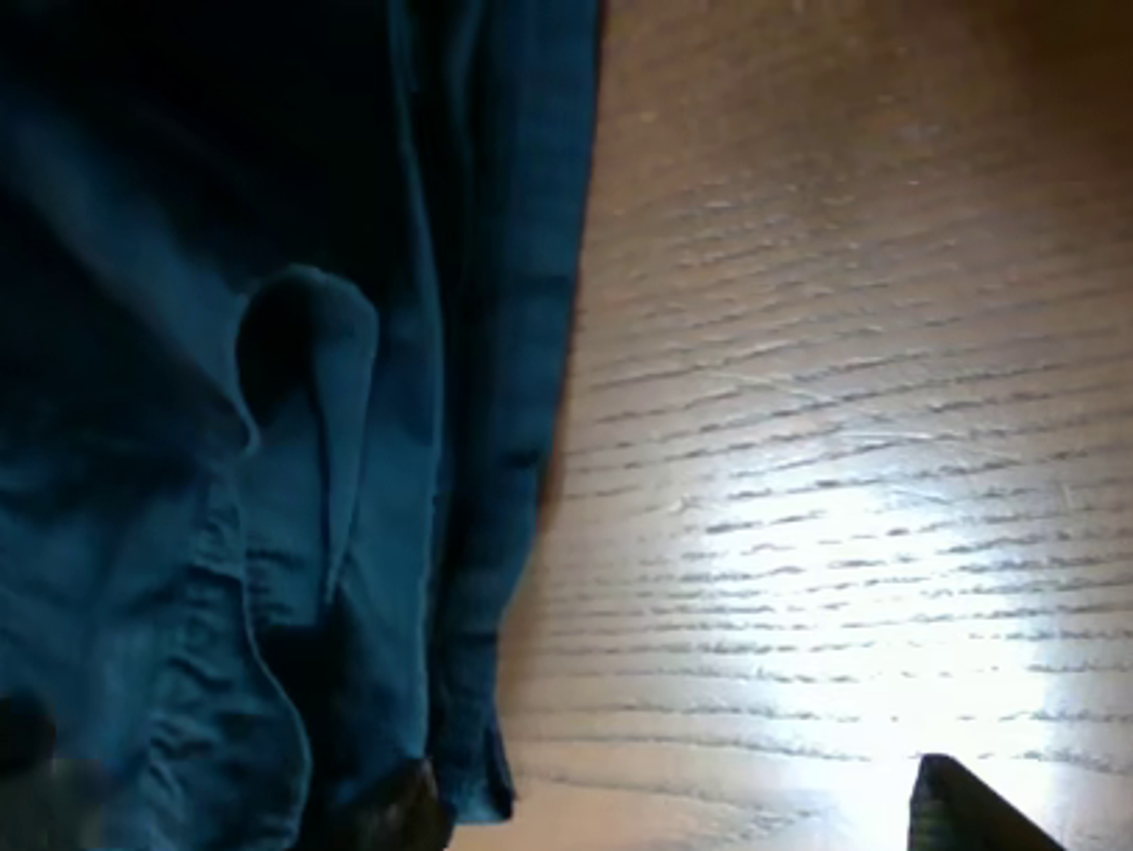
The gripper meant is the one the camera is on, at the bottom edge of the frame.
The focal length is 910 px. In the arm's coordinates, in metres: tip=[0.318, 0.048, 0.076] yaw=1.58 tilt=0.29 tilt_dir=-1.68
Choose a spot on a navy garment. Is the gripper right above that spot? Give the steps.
Navy garment: pixel (68, 419)
Spot straight below the gripper: (805, 508)
Offset right in the picture ≈ -0.168 m
Offset up in the picture ≈ 0.007 m
Picture right, in the arm's axes = (cos(yaw), sin(yaw)) = (cos(1.58), sin(1.58)) = (-0.009, 1.000)
Picture up, in the arm's axes = (-sin(yaw), cos(yaw)) = (-1.000, -0.009)
Move = offset right · picture right + offset up · picture up = -0.168 · (-0.009, 1.000) + 0.007 · (-1.000, -0.009) = (-0.005, -0.168) m
Target = tip + move = (0.318, 0.048) + (-0.005, -0.168) = (0.313, -0.120) m
Distance to move = √((-0.005)² + (-0.168)²) = 0.168 m
Lined up (within 0.02 m)? 0.168 ≥ 0.02, so no
